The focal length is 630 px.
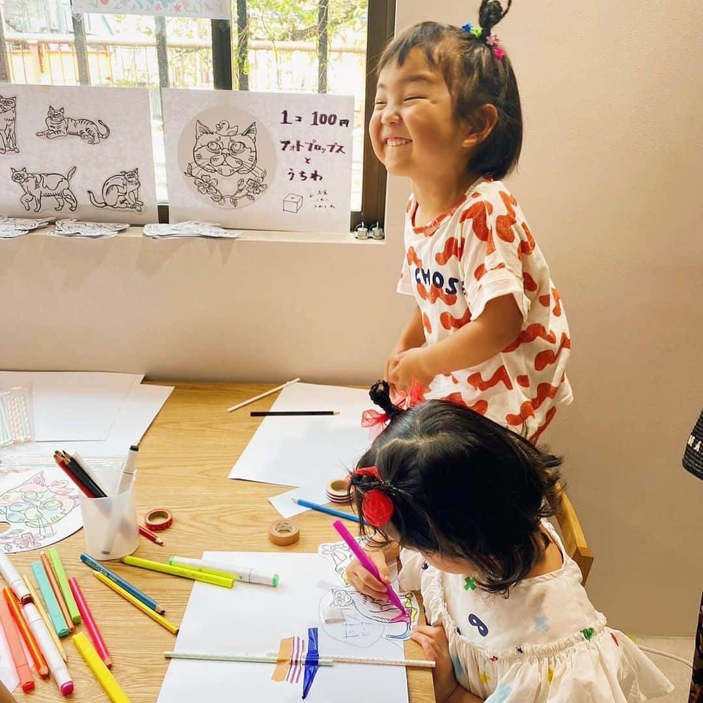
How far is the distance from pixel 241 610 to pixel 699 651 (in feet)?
2.18

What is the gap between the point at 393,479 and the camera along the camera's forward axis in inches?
27.3

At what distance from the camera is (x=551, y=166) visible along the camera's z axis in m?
1.21

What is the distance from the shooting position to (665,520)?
150cm

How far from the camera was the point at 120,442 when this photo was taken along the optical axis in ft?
3.54

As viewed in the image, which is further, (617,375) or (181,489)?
(617,375)

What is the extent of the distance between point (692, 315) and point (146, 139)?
3.86ft

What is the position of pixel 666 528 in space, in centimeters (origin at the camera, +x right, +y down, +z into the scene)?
(75, 42, 151)

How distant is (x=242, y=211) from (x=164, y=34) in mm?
369

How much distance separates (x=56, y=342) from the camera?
4.35 feet

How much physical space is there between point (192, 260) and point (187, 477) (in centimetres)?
47

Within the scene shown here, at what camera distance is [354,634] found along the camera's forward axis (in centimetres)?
72

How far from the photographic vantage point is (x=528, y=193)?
1.23 metres

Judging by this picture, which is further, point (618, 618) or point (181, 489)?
point (618, 618)

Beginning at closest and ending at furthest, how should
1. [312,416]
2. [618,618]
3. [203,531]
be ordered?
[203,531], [312,416], [618,618]

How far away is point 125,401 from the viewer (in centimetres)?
123

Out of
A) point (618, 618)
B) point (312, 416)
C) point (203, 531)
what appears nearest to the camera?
point (203, 531)

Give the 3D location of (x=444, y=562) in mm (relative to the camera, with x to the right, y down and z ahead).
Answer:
(104, 236, 706)

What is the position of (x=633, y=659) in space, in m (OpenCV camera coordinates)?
(0.34, 0.38, 0.77)

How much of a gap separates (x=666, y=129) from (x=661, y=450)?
0.69 meters

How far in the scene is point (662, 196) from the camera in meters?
1.23

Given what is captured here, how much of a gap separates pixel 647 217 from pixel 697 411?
0.45m
